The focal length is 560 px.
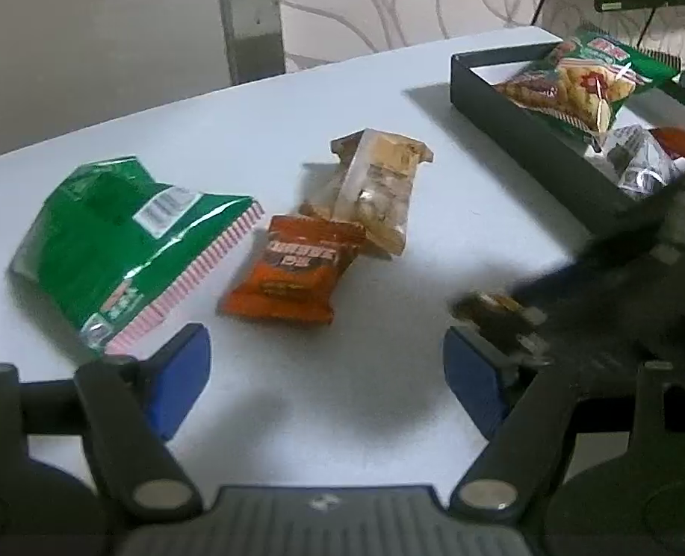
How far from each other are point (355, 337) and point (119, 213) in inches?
5.02

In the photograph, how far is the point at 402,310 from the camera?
27.9 cm

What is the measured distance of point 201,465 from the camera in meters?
0.22

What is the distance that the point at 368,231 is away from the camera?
300 mm

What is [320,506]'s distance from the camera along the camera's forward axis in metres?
0.06

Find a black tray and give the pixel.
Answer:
(528, 115)

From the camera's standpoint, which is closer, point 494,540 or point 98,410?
point 494,540

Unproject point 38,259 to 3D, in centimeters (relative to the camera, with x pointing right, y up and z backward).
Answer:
(-15.1, 0.5, -24.7)

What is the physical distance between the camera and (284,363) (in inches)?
10.12

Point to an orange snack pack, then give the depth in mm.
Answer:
[293, 279], 267 mm

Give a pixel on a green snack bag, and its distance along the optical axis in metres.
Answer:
(125, 249), 0.239 metres

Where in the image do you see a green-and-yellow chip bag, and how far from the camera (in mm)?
(588, 85), 342 mm

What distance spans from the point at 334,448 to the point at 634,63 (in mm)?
338

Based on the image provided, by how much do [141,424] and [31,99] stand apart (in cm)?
49.5

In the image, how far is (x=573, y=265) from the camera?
192mm

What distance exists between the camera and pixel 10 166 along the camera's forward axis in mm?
386

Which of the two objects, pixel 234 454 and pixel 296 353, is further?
pixel 296 353

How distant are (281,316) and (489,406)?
159 mm

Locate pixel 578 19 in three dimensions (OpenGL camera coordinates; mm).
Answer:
(366, 382, -725)

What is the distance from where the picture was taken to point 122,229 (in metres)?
0.24

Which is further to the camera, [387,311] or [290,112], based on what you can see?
[290,112]
